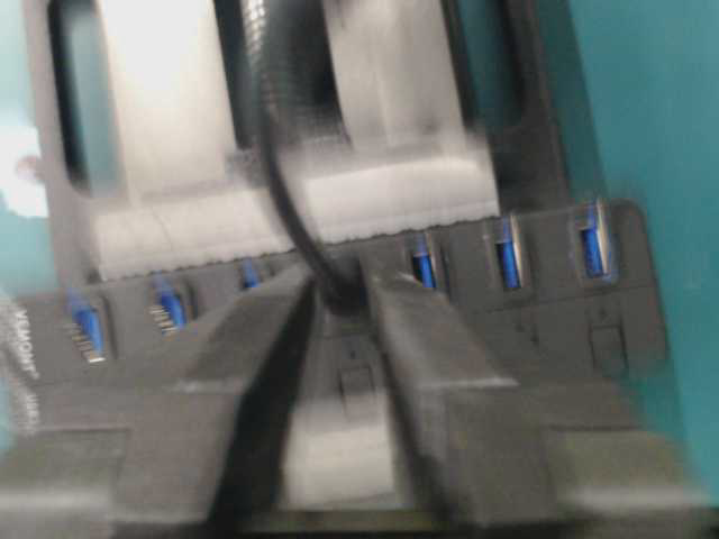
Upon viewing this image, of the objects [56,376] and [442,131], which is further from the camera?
[442,131]

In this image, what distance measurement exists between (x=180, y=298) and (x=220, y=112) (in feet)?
0.19

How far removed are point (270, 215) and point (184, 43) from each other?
6.3 cm

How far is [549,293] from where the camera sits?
180 millimetres

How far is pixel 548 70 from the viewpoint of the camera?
228mm

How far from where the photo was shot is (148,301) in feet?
0.59

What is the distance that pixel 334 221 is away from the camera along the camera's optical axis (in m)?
0.18

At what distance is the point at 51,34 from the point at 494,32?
142 mm

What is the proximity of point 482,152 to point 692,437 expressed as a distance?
123 mm

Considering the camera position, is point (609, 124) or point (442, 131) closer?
point (442, 131)

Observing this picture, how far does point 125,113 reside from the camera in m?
0.20

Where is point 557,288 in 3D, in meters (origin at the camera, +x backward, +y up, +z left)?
(-0.180, -0.003, -0.050)

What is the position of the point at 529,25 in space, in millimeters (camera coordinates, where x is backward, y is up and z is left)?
(-228, 79, -55)

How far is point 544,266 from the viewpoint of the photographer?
7.10 inches

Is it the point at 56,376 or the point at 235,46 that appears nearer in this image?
the point at 56,376

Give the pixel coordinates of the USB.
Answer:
(335, 294)

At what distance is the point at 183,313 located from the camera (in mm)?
178

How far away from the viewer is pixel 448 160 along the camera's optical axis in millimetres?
182
